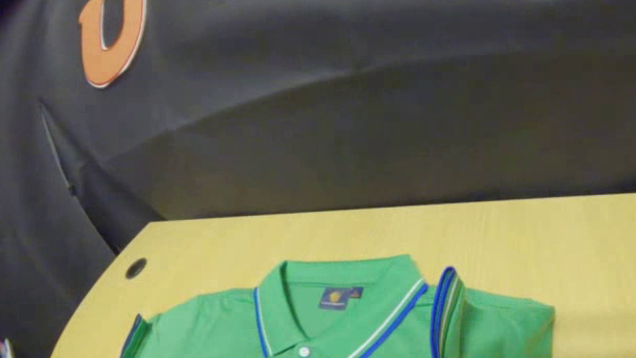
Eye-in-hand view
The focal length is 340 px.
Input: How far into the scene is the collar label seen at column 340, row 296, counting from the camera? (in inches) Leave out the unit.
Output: 11.2
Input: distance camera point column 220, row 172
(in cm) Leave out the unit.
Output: 49.2
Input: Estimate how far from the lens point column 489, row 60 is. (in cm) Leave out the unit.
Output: 24.9
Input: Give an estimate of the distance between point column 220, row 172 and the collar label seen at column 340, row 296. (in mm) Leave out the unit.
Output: 298
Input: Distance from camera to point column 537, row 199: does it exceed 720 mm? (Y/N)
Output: N
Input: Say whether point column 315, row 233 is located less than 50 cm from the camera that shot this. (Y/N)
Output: Y
